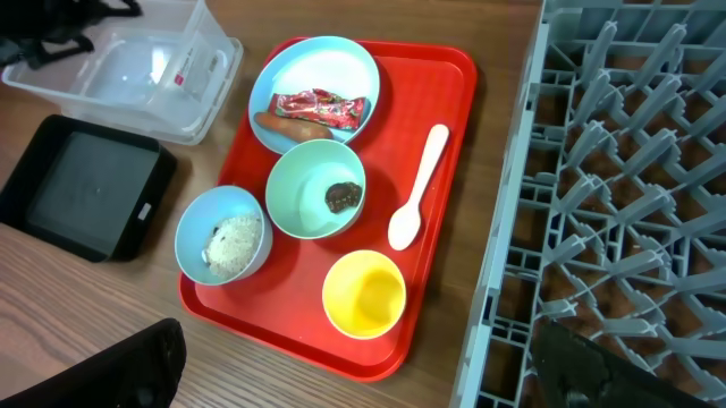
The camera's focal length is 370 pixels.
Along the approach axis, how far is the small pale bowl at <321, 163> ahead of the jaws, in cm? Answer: 35.7 cm
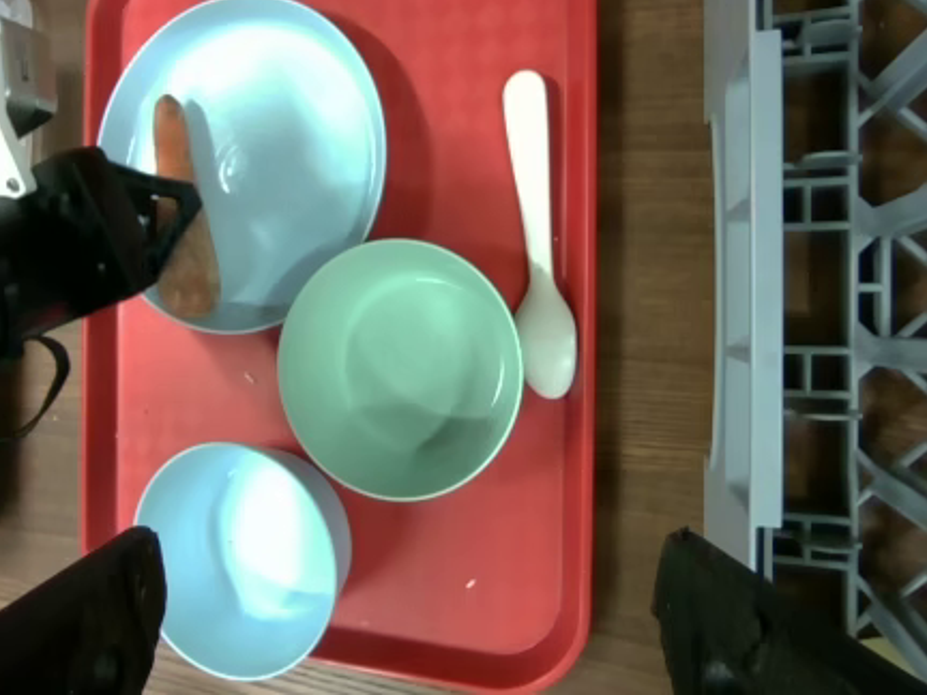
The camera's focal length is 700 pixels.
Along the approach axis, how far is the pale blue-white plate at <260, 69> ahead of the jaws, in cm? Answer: 34.4 cm
